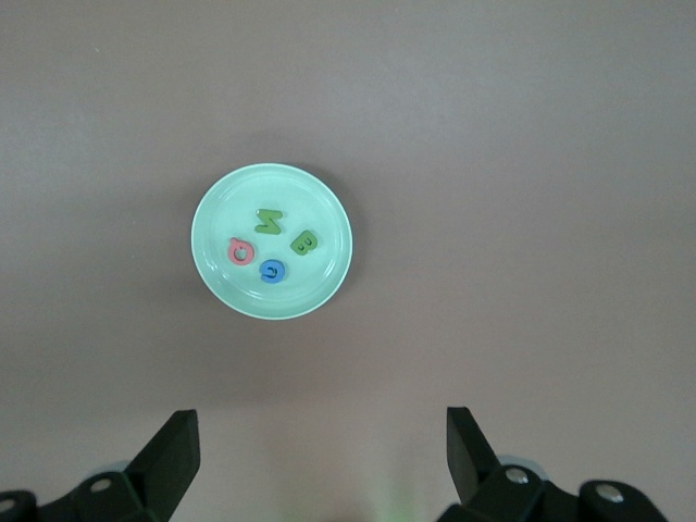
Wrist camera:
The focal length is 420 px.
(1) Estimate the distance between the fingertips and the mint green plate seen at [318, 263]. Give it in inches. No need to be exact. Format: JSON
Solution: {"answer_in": 15}
